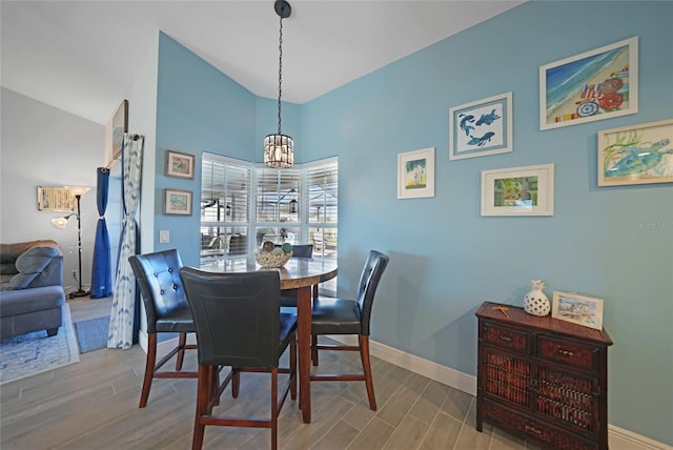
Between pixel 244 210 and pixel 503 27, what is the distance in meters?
3.12

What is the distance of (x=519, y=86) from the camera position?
70.8 inches

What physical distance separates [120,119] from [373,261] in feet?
13.1

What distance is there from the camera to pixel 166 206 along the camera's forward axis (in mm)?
2451

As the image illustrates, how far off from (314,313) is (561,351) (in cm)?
146

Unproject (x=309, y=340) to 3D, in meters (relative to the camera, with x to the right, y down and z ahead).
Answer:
(-0.17, 0.75, 1.64)

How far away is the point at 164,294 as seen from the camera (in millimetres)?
1899

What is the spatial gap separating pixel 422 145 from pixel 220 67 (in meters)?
2.40

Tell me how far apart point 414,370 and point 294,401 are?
1.08 metres

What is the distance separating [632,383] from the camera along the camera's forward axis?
1443mm

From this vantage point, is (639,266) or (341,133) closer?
(639,266)

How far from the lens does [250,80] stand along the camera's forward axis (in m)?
3.01

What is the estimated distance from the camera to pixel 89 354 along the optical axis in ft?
7.92

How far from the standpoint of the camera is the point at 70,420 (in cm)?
161

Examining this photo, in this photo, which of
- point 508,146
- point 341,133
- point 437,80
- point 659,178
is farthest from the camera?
point 341,133

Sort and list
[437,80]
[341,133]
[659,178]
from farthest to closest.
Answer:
[341,133] > [437,80] > [659,178]

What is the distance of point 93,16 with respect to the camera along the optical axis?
2281 mm

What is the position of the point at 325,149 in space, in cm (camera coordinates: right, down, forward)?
(-14, -93, 313)

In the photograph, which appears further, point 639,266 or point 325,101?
point 325,101

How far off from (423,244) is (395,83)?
5.18 ft

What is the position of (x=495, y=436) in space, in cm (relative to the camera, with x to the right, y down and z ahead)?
(98, 130, 155)

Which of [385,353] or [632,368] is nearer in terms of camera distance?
[632,368]

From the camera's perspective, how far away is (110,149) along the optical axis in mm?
4234
